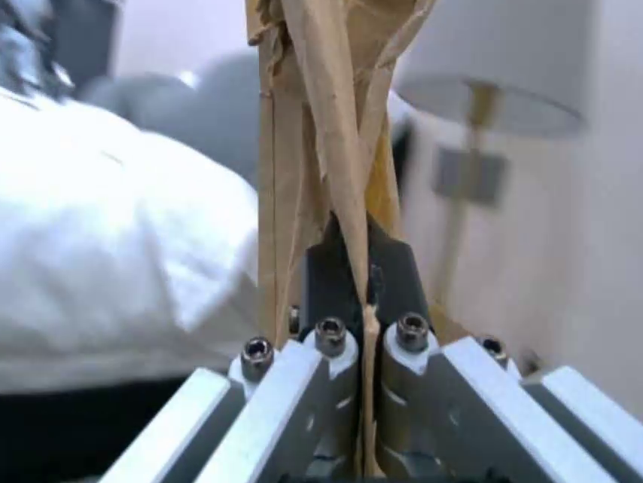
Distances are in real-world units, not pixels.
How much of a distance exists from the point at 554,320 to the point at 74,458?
862mm

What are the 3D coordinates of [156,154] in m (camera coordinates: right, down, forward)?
(-0.270, -0.107, 0.599)

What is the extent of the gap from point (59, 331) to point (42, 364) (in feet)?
0.141

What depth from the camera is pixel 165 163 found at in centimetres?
59.4

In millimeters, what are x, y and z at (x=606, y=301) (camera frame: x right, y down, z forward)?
(505, 79, 660)

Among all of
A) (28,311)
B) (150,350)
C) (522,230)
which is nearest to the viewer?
(28,311)

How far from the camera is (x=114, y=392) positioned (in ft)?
1.977

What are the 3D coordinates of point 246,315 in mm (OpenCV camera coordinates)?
(-134, 99, 656)

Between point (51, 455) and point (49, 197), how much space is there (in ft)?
0.988

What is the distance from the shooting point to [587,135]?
689mm

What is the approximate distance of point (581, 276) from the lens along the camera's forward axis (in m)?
0.687

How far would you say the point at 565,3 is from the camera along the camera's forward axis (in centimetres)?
54.3

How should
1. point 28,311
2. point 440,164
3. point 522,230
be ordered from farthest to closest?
point 440,164 > point 522,230 > point 28,311

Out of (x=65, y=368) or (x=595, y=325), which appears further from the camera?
(x=595, y=325)

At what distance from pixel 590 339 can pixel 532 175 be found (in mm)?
254

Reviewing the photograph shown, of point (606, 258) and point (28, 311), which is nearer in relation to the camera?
point (28, 311)

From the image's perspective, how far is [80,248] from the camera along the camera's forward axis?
0.510 m

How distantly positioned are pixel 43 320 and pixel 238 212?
290 millimetres

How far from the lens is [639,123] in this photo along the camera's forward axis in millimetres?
638

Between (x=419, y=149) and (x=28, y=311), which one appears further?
(x=419, y=149)

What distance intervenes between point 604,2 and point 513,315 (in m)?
0.469

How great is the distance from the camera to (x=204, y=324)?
2.045ft

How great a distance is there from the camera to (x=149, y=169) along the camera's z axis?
1.891ft
